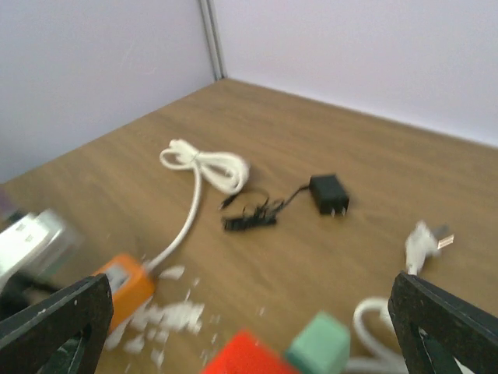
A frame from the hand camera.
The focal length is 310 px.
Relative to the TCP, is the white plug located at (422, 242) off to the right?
yes
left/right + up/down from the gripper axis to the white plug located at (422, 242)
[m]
right: 0.168 m, down: 0.107 m
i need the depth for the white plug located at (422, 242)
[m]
about 0.296 m
